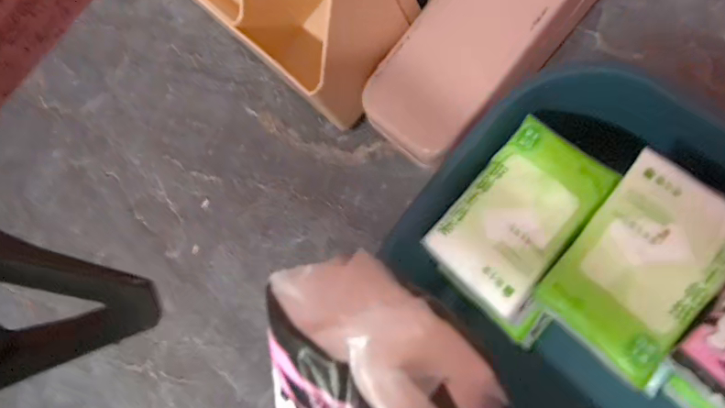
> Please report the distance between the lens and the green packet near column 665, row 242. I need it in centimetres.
That's 23.8 cm.
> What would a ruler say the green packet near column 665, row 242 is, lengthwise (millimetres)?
73 mm.
